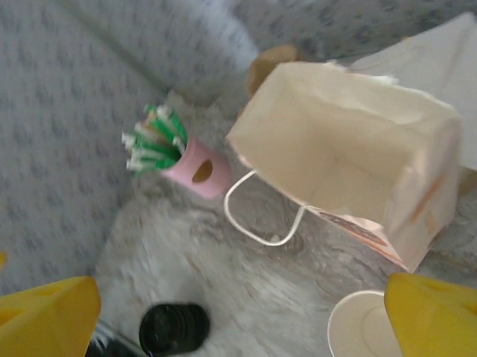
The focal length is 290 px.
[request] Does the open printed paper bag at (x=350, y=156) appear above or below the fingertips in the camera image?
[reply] above
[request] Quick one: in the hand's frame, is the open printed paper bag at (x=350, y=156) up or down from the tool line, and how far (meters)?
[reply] down 0.105 m
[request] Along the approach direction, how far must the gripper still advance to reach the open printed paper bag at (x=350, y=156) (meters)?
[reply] about 0.394 m
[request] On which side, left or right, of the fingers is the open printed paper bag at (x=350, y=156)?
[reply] right
